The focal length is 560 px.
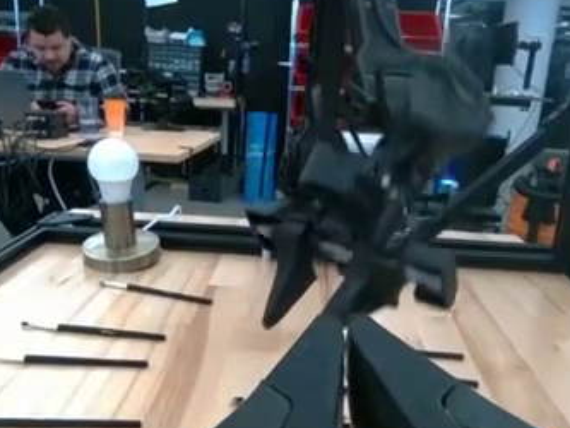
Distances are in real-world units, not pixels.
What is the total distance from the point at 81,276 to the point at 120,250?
0.197ft

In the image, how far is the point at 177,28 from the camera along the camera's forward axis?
14.864 feet

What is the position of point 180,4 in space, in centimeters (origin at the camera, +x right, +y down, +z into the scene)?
(-82.9, -166.3, 452.1)

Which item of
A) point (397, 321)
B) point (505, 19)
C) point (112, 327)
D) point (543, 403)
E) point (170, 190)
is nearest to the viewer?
point (543, 403)

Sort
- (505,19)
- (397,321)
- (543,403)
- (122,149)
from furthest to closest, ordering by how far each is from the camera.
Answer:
(505,19) > (122,149) > (397,321) > (543,403)

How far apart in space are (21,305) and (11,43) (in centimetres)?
419.0

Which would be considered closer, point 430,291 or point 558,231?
point 430,291

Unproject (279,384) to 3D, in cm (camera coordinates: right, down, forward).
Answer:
(-0.1, 2.3, 7.3)

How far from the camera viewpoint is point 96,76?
7.923ft

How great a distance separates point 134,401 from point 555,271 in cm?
59.6

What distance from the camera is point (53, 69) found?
2.364 m

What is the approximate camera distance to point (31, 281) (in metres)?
0.636

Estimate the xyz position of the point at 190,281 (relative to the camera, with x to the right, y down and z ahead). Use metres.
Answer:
(-0.112, 0.081, 0.659)

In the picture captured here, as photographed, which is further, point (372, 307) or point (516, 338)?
point (516, 338)

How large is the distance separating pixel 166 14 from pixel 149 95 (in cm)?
224.6

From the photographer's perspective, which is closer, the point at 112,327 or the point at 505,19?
the point at 112,327

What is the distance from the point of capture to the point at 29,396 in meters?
0.420

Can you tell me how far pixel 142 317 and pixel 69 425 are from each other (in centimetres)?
18.1

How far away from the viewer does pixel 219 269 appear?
2.305ft

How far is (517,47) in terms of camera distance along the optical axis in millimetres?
4126

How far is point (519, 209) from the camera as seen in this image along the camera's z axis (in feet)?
10.962

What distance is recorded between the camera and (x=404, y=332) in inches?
21.83

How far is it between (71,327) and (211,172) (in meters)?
1.752
